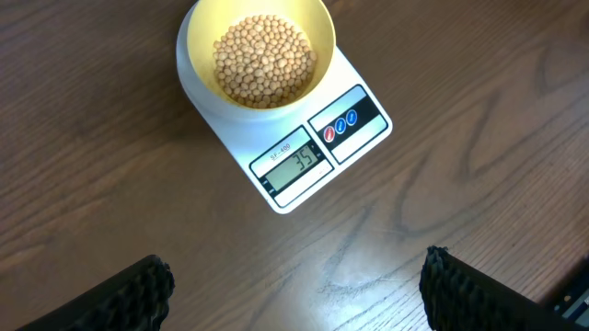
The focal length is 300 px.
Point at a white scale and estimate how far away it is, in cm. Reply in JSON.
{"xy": [293, 148], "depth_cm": 29.6}
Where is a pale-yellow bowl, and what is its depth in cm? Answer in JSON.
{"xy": [217, 14], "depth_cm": 25.9}
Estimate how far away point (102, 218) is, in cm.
29.8
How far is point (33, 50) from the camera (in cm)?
31.1
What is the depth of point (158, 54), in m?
0.319
